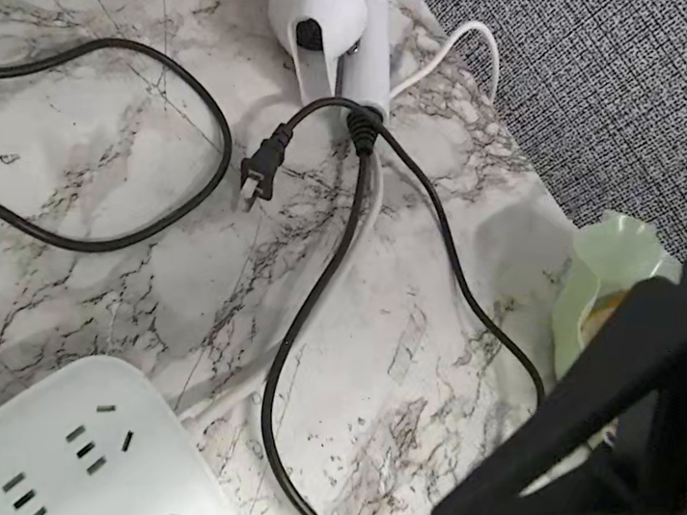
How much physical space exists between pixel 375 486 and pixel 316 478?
0.121 ft

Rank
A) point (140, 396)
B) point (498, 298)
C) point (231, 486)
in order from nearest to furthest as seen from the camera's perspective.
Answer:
point (140, 396) → point (231, 486) → point (498, 298)

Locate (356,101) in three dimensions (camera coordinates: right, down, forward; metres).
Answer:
(0.006, -0.095, 0.421)

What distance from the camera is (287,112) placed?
1.325 ft

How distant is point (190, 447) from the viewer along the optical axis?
24.0 centimetres

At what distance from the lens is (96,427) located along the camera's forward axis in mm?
218

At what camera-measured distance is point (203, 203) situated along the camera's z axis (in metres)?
0.330

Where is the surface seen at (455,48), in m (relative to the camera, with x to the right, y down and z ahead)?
(0.096, -0.175, 0.590)

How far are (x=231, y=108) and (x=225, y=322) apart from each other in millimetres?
128

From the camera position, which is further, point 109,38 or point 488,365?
point 488,365

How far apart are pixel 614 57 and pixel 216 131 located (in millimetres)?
404

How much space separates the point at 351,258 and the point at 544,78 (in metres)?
0.352

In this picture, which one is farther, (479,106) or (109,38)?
(479,106)

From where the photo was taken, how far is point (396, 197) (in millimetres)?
445

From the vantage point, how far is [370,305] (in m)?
0.383

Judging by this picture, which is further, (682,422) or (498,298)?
(498,298)

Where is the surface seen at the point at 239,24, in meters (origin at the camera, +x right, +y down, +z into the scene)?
(-0.068, -0.140, 0.408)

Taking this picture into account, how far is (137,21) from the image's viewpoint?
0.349 meters

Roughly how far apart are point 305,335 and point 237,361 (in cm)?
4.6

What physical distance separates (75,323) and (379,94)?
249 millimetres

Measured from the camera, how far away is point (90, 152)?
295 millimetres

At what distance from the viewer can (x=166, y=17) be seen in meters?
0.367

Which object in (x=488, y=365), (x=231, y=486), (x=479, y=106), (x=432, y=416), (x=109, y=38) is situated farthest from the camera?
(x=479, y=106)
